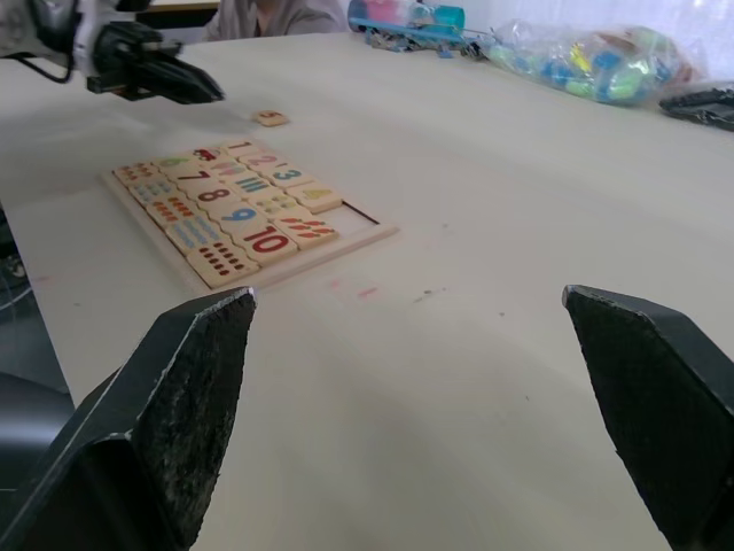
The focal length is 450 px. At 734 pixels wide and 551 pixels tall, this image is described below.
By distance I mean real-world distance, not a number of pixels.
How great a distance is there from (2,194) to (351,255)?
10.24 inches

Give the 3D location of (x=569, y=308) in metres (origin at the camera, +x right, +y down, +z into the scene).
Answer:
(0.043, 0.007, 0.095)

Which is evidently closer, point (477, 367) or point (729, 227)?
point (477, 367)

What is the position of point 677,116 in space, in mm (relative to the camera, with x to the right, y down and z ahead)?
(351, -180, 496)

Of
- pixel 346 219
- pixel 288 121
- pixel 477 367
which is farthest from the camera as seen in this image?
pixel 288 121

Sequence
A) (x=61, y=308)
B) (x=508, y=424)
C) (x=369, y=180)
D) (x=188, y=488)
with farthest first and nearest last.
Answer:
(x=369, y=180) > (x=61, y=308) > (x=508, y=424) > (x=188, y=488)

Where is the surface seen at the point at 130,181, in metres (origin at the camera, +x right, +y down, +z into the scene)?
(-0.173, -0.069, 0.324)

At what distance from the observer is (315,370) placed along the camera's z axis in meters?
0.19

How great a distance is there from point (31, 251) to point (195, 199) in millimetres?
99

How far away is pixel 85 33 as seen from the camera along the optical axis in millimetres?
369

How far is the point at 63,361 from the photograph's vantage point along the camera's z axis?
18.9 centimetres

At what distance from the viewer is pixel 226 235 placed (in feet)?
0.87

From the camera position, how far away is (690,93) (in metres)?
0.49

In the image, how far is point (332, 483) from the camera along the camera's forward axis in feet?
0.49

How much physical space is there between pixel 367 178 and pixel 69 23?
289 mm

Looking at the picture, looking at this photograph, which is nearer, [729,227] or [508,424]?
[508,424]

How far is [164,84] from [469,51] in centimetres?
52.3

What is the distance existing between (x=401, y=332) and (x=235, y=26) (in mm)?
1119

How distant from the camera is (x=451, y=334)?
0.683ft

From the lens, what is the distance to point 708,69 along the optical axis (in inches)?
25.20

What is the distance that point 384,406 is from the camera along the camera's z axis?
17.4cm

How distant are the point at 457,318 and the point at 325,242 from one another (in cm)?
9.4
